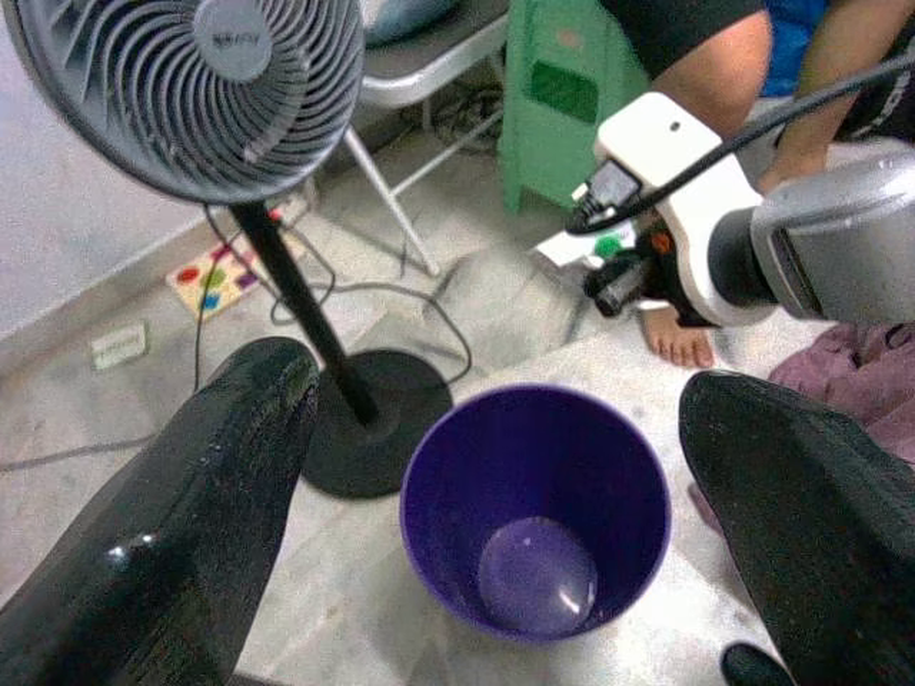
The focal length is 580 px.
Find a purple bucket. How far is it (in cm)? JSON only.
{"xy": [535, 503], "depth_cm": 81.1}
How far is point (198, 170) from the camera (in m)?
0.461
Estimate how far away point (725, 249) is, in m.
0.255
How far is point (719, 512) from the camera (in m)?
0.092
